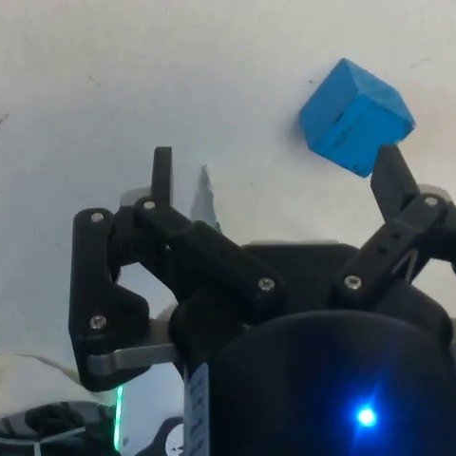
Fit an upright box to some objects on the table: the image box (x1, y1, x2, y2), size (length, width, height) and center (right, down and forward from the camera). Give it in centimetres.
blue cube: [300, 59, 415, 177]; [5.1, 5.0, 5.0]; [8.5, -7.7, 40.0] cm

